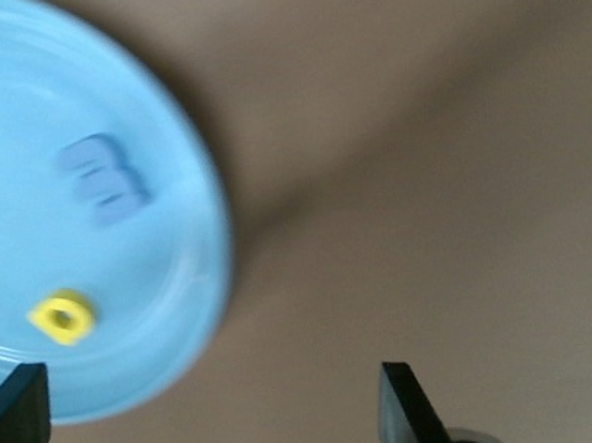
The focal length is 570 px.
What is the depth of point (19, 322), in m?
0.264
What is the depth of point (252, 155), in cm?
23.1
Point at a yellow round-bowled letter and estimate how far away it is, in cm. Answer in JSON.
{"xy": [63, 316], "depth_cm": 26.1}
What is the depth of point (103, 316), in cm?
25.8
